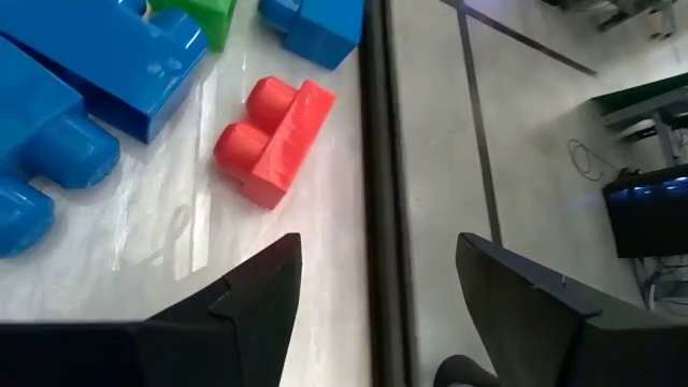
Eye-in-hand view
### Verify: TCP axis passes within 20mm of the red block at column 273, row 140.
no

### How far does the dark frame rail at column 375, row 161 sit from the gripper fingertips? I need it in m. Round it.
Something like 0.12m.

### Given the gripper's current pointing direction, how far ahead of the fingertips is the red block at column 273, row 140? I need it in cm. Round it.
About 8cm along the axis.

